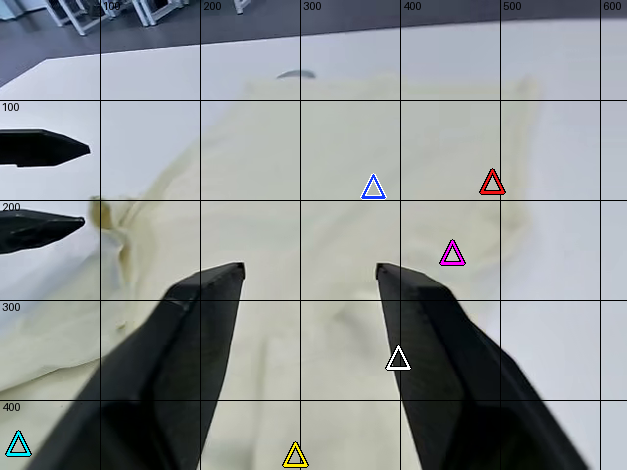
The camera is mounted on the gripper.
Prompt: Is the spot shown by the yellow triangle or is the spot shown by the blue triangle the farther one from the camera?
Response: Looks like the spot shown by the blue triangle.

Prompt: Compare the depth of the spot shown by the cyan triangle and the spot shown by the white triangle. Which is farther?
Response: The farther one is the spot shown by the cyan triangle.

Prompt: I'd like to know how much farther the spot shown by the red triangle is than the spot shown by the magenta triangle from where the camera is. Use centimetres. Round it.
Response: Around 3 cm, I think.

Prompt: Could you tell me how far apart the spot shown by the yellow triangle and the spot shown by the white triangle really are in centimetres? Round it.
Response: 10 cm

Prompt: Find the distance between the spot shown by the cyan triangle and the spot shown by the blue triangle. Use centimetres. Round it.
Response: ~29 cm

